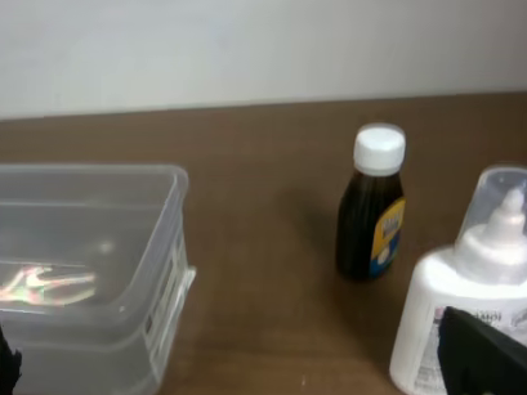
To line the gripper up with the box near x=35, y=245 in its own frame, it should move 14.6 centimeters left and 12.3 centimeters down.
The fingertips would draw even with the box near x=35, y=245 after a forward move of 23.1 centimeters.
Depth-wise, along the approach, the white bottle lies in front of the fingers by 7.6 centimeters.
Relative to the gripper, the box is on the left.
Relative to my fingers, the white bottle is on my right.
